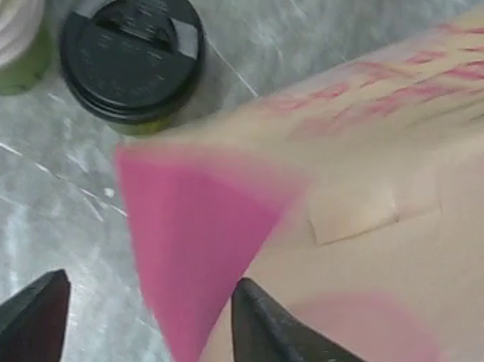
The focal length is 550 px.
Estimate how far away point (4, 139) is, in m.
0.431
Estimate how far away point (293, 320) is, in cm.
10.7
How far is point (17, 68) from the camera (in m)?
0.355
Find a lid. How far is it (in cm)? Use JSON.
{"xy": [133, 41], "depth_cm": 31.8}
